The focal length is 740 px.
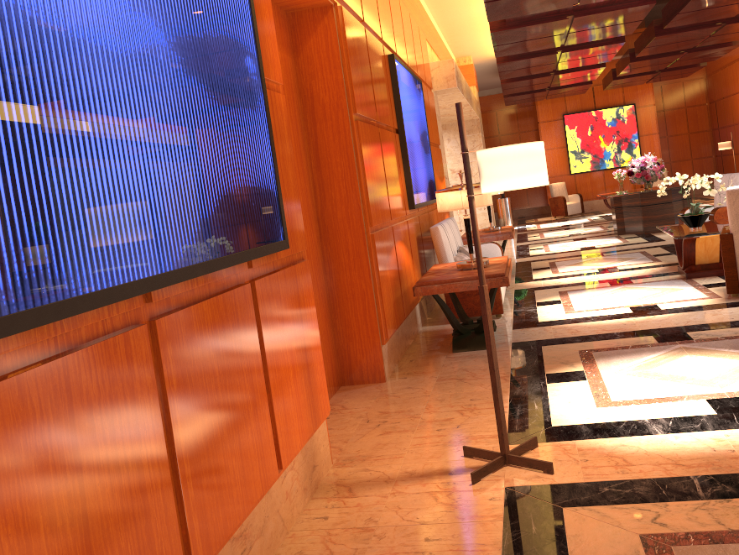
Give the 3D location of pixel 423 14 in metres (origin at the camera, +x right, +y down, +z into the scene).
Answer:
(0.78, -3.84, 10.66)

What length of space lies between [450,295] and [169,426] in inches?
182

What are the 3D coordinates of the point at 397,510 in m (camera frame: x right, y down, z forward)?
(0.11, 0.96, 3.13)

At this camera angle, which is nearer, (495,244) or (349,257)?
(349,257)

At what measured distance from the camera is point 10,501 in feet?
4.89

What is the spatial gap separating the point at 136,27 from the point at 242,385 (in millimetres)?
1260

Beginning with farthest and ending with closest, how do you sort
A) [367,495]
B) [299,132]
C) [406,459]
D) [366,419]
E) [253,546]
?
[299,132]
[366,419]
[406,459]
[367,495]
[253,546]

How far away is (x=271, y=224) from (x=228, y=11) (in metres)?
0.84

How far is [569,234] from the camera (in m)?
14.8

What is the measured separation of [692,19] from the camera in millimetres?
11022

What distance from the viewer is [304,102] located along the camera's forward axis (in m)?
5.11

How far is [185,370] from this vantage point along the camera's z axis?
2.26 meters

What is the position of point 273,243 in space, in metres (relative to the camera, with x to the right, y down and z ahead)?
(-0.38, -0.13, 2.96)

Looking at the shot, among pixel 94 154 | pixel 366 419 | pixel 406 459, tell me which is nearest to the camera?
pixel 94 154

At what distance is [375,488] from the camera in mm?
3406

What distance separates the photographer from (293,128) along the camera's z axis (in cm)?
488

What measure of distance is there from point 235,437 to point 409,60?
6.55m

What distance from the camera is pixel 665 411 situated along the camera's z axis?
151 inches

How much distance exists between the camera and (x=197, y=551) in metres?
2.22

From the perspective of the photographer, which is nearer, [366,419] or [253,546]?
[253,546]

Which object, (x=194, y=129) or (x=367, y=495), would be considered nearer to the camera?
(x=194, y=129)

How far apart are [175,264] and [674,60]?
15.8 m

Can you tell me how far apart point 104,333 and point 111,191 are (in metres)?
0.36
